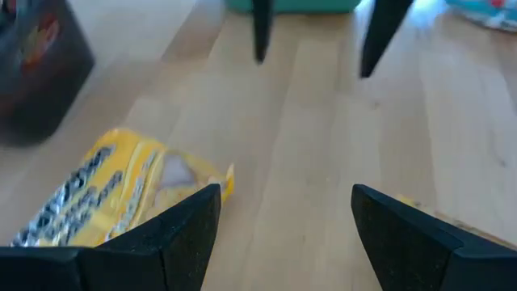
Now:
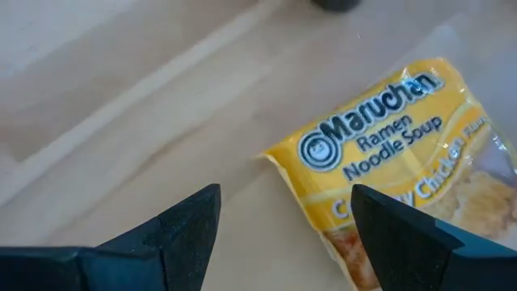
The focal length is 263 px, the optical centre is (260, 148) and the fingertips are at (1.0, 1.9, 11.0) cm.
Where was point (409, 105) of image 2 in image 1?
[90, 177]
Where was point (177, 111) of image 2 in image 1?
out of view
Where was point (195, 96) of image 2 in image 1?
out of view
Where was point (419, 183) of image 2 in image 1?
[109, 231]
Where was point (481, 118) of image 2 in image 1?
[153, 151]
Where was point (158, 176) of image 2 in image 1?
out of view
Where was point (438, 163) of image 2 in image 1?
[125, 206]
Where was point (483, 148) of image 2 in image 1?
[162, 171]
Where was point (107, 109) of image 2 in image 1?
out of view
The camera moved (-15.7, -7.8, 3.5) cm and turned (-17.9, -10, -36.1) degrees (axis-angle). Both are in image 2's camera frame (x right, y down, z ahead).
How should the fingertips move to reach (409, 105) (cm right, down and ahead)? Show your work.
Match in image 1: (90, 177)
Lens distortion: small
With the camera's turn undone = (90, 177) rotated by (17.9, 10, 36.1) degrees = (177, 9)
Parallax in x = 177 - 409 = -232 px
Pixels from centre = 177 - 260 = -83 px
Depth = (focal length * move right - pixels from centre * move ahead) / parallax = (263 * (-15.7) - (-83) * 3.5) / (-232) = (-4129.1 - (-290.5)) / (-232) = -3838.6 / (-232) = 16.5 cm
Right of the camera = (x - centre x) * depth / focal length = (409 - 260) * 16.5 / 263 = 9.3 cm
Down from the camera = (y - centre y) * depth / focal length = (105 - 148) * 16.5 / 263 = -2.7 cm
From the fingertips = (right, down, depth) - fingertips = (9.3, -2.7, 16.5) - (1.0, 1.9, 11.0) = (8.3, -4.6, 5.5) cm
Between the fingers? no
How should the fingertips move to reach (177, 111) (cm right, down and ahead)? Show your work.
Match in image 1: out of view, so can't triangulate
Depth ≈ 17.0 cm
Right of the camera = (x - centre x) * depth / focal length = (177 - 260) * 17.0 / 263 = -5.4 cm
Down from the camera = (y - centre y) * depth / focal length = (111 - 148) * 17.0 / 263 = -2.4 cm
From the fingertips = (right, down, depth) - fingertips = (-5.4, -2.4, 17.0) - (1.0, 1.9, 11.0) = (-6.4, -4.3, 6.0) cm
Between the fingers? no
